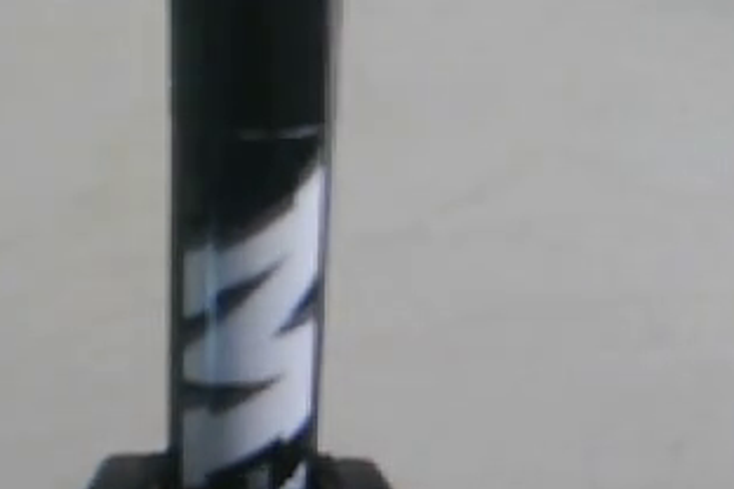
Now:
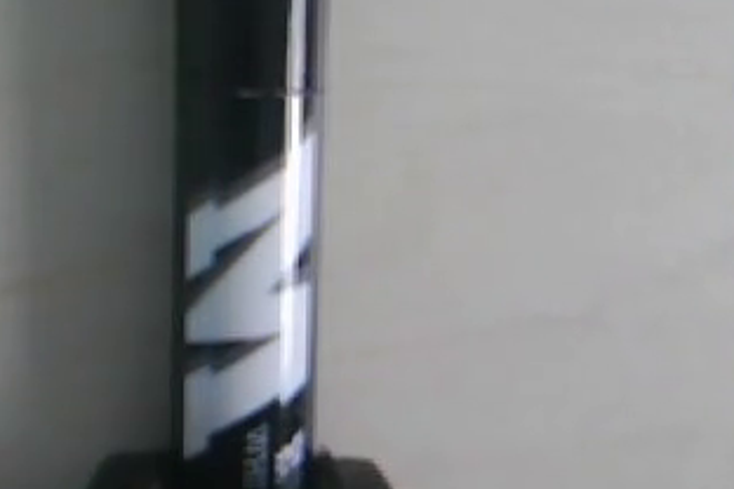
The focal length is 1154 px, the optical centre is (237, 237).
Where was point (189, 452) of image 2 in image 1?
moved
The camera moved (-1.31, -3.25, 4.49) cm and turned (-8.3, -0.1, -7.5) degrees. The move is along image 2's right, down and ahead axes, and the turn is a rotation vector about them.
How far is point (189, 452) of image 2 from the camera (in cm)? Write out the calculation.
In image 1: it moved, so can't triangulate
Estimated depth ≈ 10.8 cm
